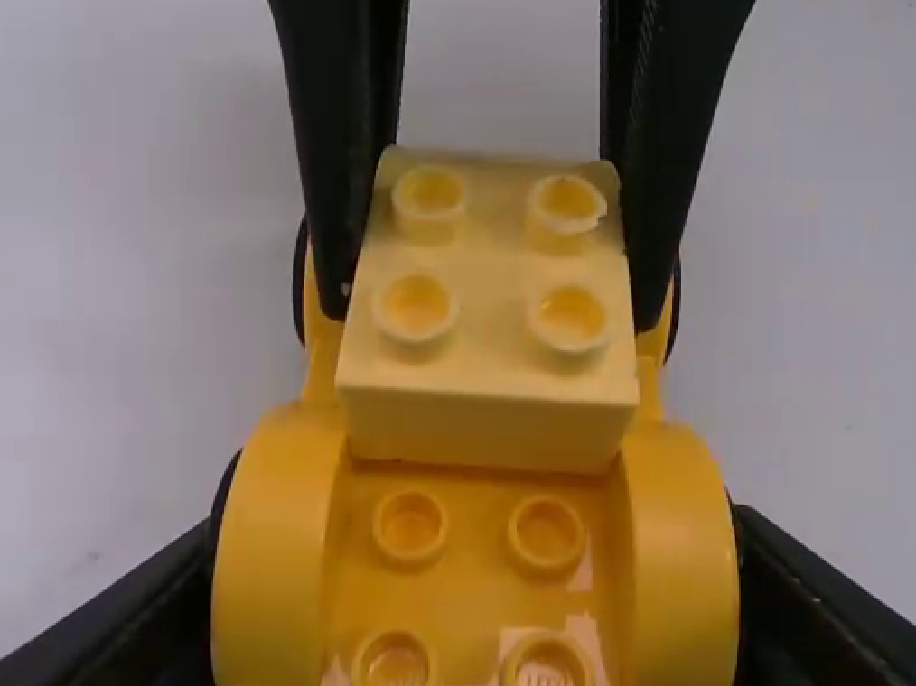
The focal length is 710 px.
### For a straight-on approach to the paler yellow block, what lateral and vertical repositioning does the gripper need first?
Slide 0.0 inches to the right and 1.3 inches up.

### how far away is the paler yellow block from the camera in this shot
I'd estimate 3.2 inches.

